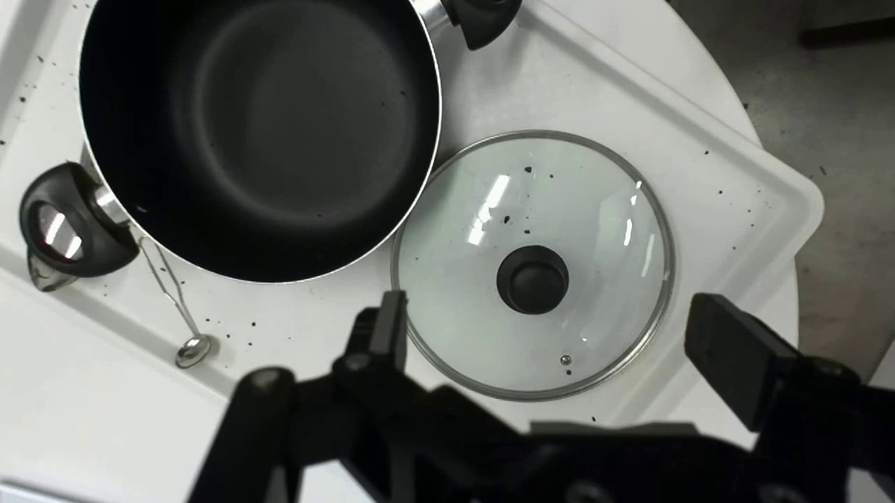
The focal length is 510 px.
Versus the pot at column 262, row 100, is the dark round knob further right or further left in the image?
right
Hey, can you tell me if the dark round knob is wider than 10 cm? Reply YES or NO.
NO.
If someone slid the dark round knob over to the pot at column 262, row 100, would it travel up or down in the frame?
up
